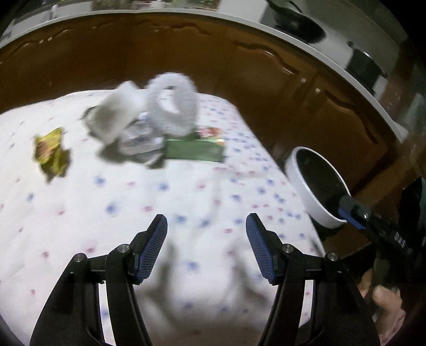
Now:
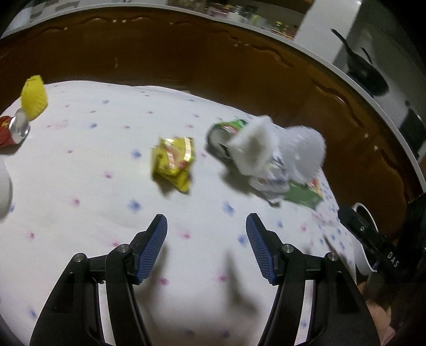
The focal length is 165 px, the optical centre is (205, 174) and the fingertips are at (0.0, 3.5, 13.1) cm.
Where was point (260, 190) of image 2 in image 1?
[131, 155]
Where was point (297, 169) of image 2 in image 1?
[169, 121]
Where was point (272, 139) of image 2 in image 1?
[134, 102]
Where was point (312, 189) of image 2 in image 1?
[209, 139]
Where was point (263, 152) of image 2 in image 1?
[118, 116]
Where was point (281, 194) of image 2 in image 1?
[157, 153]
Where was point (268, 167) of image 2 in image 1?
[125, 128]
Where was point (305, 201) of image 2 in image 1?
[203, 155]
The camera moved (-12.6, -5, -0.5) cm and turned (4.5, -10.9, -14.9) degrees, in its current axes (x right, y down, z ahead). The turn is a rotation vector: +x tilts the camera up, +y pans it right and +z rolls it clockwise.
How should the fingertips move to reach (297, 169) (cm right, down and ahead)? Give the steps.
Same point in image 1: (169, 121)
Lens distortion: too large to triangulate
Depth by eye ≈ 20.5 cm
Right of the camera ≈ 13.0 cm
Down from the camera ≈ -0.7 cm
From the fingertips = (right, down, depth) - fingertips = (13.0, -0.7, 20.5) - (0.0, 3.5, 13.1) = (13.0, -4.2, 7.4) cm
Is that point where the fingertips would close? no
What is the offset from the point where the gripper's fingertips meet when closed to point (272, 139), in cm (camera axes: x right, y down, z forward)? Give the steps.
Same point in image 1: (134, 102)
Lens distortion: too large to triangulate
Depth by eye ≈ 20.9 cm
Right of the camera ≈ 9.3 cm
Down from the camera ≈ -4.8 cm
From the fingertips = (right, down, depth) - fingertips = (9.3, -4.8, 20.9) - (0.0, 3.5, 13.1) = (9.3, -8.3, 7.8) cm
Is that point where the fingertips would close? no
